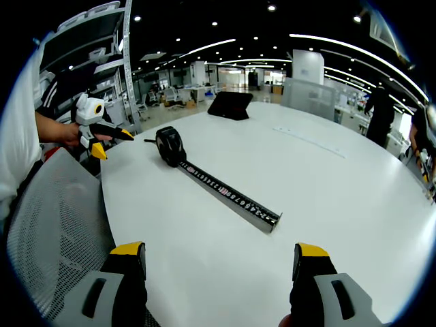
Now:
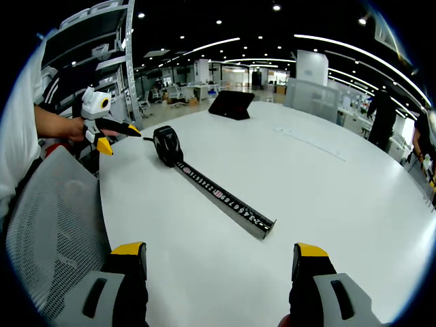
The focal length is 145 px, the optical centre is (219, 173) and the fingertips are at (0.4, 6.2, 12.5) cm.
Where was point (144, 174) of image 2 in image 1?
[146, 175]
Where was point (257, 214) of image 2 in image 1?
[263, 208]
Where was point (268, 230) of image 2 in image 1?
[274, 224]
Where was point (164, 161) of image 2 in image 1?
[167, 162]
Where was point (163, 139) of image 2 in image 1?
[166, 140]
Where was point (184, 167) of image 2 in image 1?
[187, 167]
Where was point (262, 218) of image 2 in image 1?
[268, 212]
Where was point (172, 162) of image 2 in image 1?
[175, 162]
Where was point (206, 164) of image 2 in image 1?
[209, 162]
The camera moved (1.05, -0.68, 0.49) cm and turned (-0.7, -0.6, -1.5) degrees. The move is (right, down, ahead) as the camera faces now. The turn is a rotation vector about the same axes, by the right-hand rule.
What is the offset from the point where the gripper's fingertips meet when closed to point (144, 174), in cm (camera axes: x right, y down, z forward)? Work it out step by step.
Match in image 1: (146, 175)
Lens distortion: small
Corrected for the turn = (146, 175) rotated by (0.7, 0.6, 1.5) degrees = (148, 171)
Disparity in x = 148 - 144 = 4 px, too small to triangulate
Estimated depth ≈ 30.0 cm
Right of the camera ≈ -17.4 cm
Down from the camera ≈ 0.3 cm
From the fingertips = (right, down, depth) - fingertips = (-17.4, 0.3, 30.0) - (0.4, 6.2, 12.5) = (-17.8, -5.9, 17.5) cm
Between the fingers? no
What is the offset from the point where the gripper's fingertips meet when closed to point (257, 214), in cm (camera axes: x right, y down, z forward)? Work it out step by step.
Match in image 1: (263, 208)
Lens distortion: small
Corrected for the turn = (263, 208) rotated by (0.7, 0.6, 1.5) degrees = (264, 207)
Disparity in x = 264 - 257 = 7 px, too small to triangulate
Estimated depth ≈ 19.4 cm
Right of the camera ≈ 5.3 cm
Down from the camera ≈ 5.8 cm
From the fingertips = (right, down, depth) - fingertips = (5.3, 5.8, 19.4) - (0.4, 6.2, 12.5) = (4.9, -0.4, 6.9) cm
Between the fingers? no
